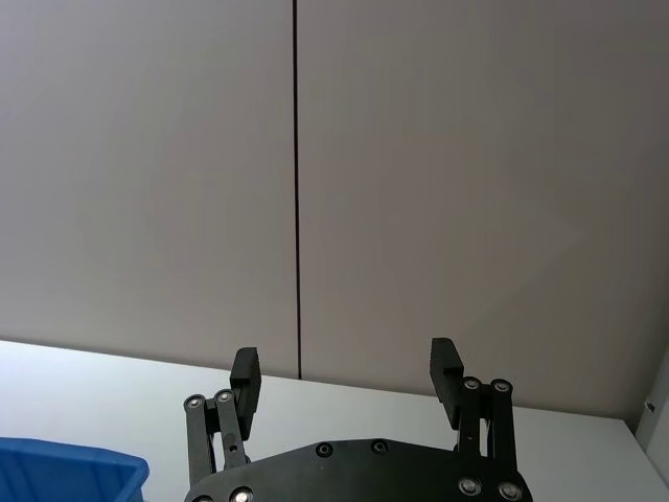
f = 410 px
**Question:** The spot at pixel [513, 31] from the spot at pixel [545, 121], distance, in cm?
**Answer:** approximately 9.2 cm

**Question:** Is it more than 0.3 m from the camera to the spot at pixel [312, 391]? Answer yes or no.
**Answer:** yes

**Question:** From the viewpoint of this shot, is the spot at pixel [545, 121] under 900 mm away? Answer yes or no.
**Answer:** yes

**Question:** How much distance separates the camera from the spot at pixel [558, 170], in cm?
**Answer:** approximately 42.9 cm

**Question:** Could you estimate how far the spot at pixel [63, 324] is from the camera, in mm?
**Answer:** approximately 637 mm

